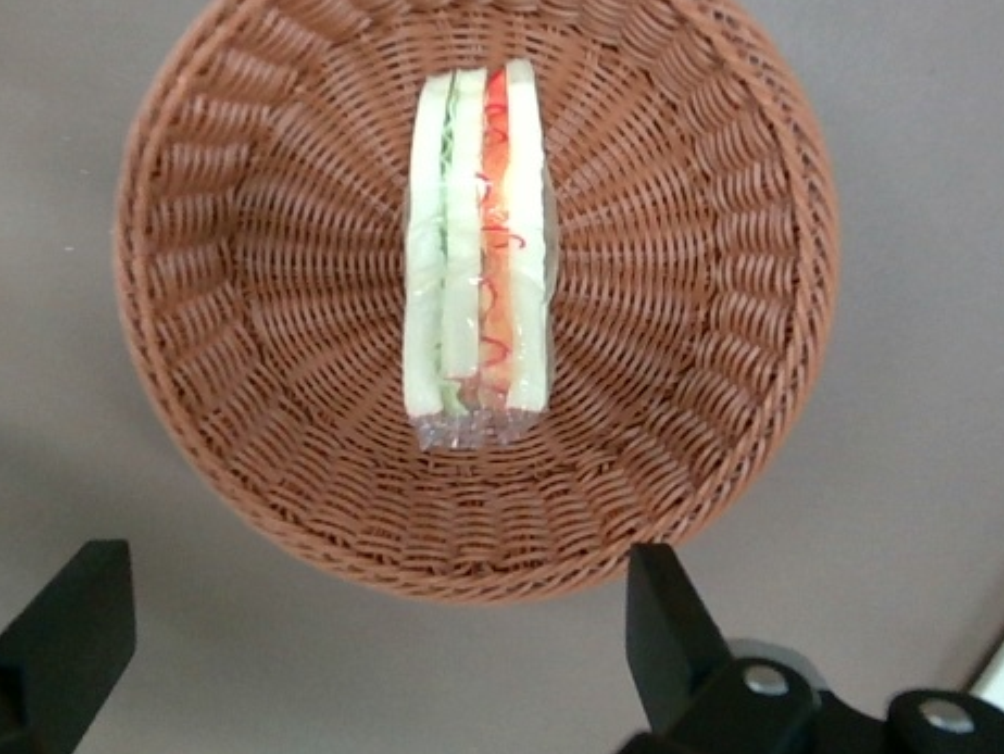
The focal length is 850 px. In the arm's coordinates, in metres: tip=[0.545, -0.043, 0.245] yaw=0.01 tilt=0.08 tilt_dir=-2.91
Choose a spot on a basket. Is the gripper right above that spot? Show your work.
Basket: pixel (266, 164)
Where the gripper would land: (437, 381)
Offset right in the picture ≈ -0.086 m
Offset up in the picture ≈ 0.067 m
Picture right, in the arm's axes = (cos(yaw), sin(yaw)) = (cos(0.01), sin(0.01)) = (1.000, 0.010)
Picture up, in the arm's axes = (-sin(yaw), cos(yaw)) = (-0.010, 1.000)
Move = offset right * picture right + offset up * picture up = -0.086 * (1.000, 0.010) + 0.067 * (-0.010, 1.000) = (-0.087, 0.066) m
Goal = tip + move = (0.545, -0.043) + (-0.087, 0.066) = (0.458, 0.023) m
Distance to move = sqrt((-0.087)^2 + 0.066^2) = 0.109 m
Lined up (within 0.02 m)? 0.109 >= 0.02, so no
